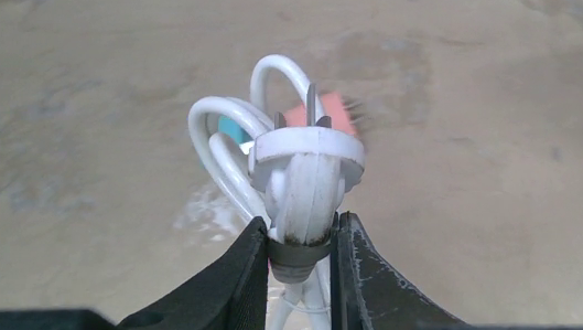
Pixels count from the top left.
Find the distance between the surface at <397, 142> and the camera. Answer in centimetres.
about 35.1 centimeters
Between the surface at <343, 51> and the surface at <422, 266>, what's the distance in centimetres?
about 17.6 centimeters
Which has the lower depth value, the surface at <422, 266> or the surface at <137, 127>?
the surface at <422, 266>
Depth of the surface at <343, 51> from the viewer in centimetres?
about 37.4 centimeters
Which is the more distant of the surface at <309, 267> and the surface at <88, 257>?
the surface at <88, 257>
Depth estimate for the surface at <576, 226>, please. Answer in centimetres.
about 31.6 centimeters
